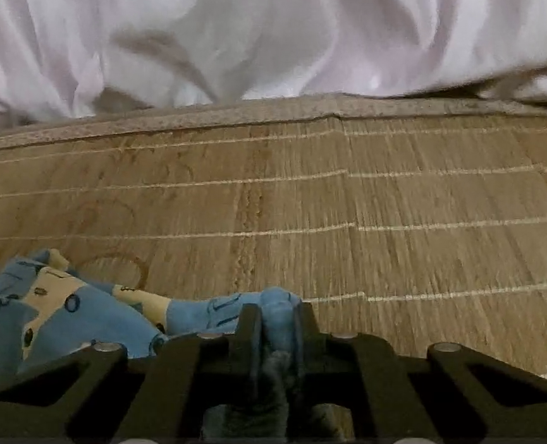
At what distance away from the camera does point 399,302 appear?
0.791 ft

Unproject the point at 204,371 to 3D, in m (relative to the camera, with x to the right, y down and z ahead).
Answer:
(-0.014, 0.029, 0.089)

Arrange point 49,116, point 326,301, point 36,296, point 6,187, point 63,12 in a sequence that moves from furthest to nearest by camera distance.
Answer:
1. point 49,116
2. point 63,12
3. point 6,187
4. point 326,301
5. point 36,296

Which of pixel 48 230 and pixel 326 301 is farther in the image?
pixel 48 230

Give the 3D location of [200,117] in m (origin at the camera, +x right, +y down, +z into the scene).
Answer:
(-0.071, -0.101, 0.446)

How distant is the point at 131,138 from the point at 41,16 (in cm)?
19.0

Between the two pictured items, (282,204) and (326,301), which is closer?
(326,301)

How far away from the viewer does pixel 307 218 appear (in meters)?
0.310

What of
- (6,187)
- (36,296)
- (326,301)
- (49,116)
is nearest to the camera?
(36,296)

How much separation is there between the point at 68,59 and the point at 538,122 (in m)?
0.495

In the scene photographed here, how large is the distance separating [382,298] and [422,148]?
0.168 m

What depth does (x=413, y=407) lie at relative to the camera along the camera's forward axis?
0.069m

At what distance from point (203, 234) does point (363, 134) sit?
0.171 metres

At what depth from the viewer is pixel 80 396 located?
0.069 m

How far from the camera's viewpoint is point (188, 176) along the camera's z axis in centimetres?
36.8

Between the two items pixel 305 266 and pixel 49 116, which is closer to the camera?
pixel 305 266

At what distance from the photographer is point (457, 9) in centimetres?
36.2

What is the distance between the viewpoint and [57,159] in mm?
418

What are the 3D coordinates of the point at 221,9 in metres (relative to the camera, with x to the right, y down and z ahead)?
(-0.048, -0.192, 0.393)

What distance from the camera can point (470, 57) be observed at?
0.376 metres

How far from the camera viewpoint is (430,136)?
1.247 feet

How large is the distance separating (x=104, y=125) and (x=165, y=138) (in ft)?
0.276

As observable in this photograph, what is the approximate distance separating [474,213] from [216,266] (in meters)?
0.172
